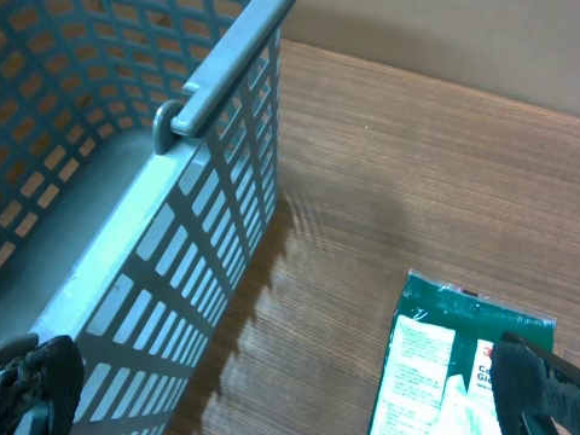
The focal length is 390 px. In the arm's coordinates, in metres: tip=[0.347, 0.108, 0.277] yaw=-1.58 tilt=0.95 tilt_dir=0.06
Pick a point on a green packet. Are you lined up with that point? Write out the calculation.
Green packet: at (448, 325)
Going straight down, the gripper lands at: (317, 409)
Error right in the image: about 0.122 m
Error up in the image: about 0.070 m
Image right, in the arm's axes = (cos(yaw), sin(yaw)) = (cos(-1.58), sin(-1.58)) = (-0.009, -1.000)
Image up, in the arm's axes = (-sin(yaw), cos(yaw)) = (1.000, -0.009)
Move = error right * image right + error up * image up = 0.122 * (-0.009, -1.000) + 0.070 * (1.000, -0.009) = (0.069, -0.123) m
Target = tip + move = (0.347, 0.108) + (0.069, -0.123) = (0.416, -0.015) m
Length of the move = sqrt(0.069^2 + (-0.123)^2) = 0.141 m
Lined up (within 0.02 m)? 0.141 >= 0.02, so no
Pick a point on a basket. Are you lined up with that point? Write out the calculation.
Basket: at (88, 126)
Going straight down, the gripper lands at: (317, 409)
Error right in the image: about -0.251 m
Error up in the image: about 0.287 m
Image right, in the arm's axes = (cos(yaw), sin(yaw)) = (cos(-1.58), sin(-1.58)) = (-0.009, -1.000)
Image up, in the arm's axes = (-sin(yaw), cos(yaw)) = (1.000, -0.009)
Move = error right * image right + error up * image up = -0.251 * (-0.009, -1.000) + 0.287 * (1.000, -0.009) = (0.289, 0.248) m
Target = tip + move = (0.347, 0.108) + (0.289, 0.248) = (0.636, 0.356) m
Length of the move = sqrt(0.289^2 + 0.248^2) = 0.381 m
Lined up (within 0.02 m)? 0.381 >= 0.02, so no
